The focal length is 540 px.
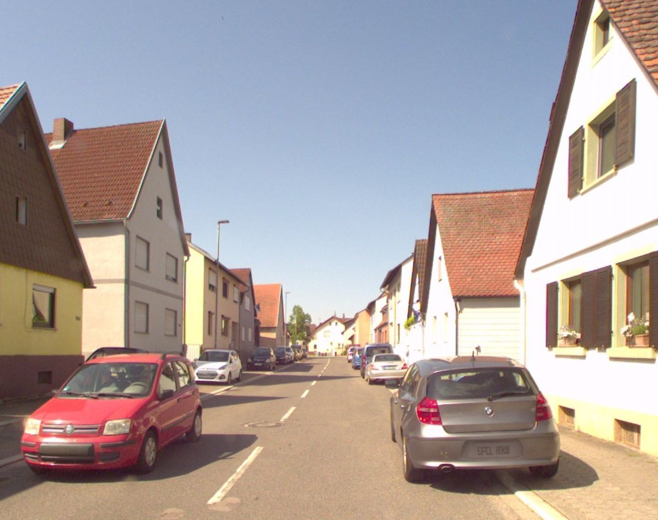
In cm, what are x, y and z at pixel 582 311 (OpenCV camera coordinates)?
(440, 93, 952)

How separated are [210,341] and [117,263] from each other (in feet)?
47.7

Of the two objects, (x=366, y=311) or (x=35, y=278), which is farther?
(x=366, y=311)

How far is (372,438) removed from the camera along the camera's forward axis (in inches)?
352

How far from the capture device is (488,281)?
19.5 m

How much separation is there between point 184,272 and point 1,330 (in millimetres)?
16118

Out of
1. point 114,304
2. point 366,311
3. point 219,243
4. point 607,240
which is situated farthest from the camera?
point 366,311

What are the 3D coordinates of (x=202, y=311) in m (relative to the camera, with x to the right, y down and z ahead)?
(-8.07, 3.31, 33.73)

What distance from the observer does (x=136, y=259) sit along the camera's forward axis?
2287cm

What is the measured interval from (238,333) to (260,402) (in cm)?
3101

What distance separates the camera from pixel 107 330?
21192mm

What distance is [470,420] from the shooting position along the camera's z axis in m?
5.57

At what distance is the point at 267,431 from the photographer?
983cm

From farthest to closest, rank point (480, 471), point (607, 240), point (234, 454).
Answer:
1. point (607, 240)
2. point (234, 454)
3. point (480, 471)

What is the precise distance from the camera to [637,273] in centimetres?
859

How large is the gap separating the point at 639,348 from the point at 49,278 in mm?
15242

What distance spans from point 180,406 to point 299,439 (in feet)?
7.15

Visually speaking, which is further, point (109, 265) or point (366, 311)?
point (366, 311)

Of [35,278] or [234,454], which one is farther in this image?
[35,278]

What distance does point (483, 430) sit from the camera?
5.54 meters

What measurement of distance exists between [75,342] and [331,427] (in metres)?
10.8

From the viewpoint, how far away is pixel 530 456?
5425mm

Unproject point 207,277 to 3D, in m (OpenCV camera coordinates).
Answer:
(-7.96, 1.23, 35.11)
